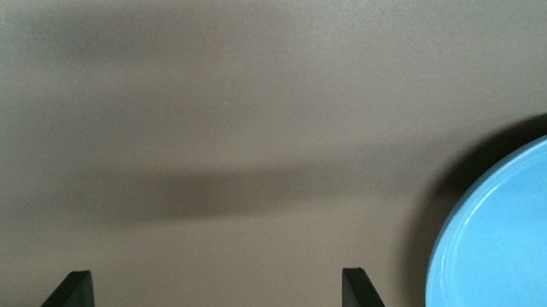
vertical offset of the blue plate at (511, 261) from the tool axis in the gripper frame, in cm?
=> down 3.7
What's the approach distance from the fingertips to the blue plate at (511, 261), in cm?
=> 8.8
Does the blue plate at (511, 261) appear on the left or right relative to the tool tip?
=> right
